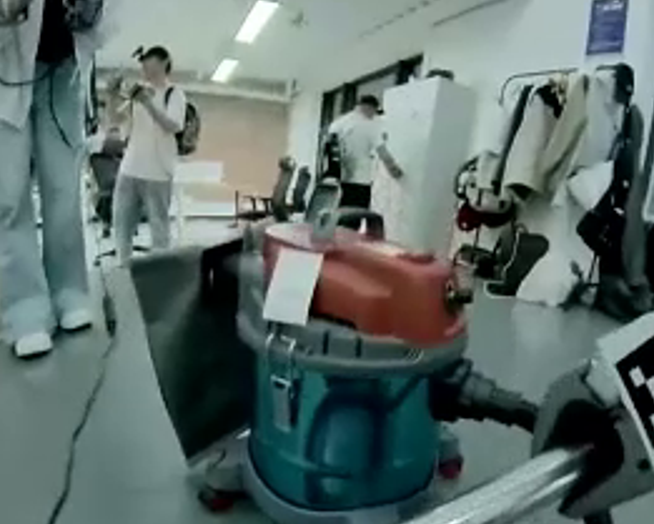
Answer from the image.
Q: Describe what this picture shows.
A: A red and teal vacuum cleaner stands on the floor of a bright room, with several people and a rack of clothes behind it.
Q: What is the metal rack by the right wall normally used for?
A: It is used for hanging up clothes.
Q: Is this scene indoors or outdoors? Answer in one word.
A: Indoors
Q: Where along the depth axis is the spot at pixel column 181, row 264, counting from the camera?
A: Estimated at 55 cm.
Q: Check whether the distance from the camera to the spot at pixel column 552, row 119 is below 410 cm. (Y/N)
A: Y
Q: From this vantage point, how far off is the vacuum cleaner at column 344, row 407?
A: Approximately 43 cm.
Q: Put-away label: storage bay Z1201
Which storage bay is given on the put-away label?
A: Bay Z1201
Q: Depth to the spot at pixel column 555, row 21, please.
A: I'd estimate 251 cm.
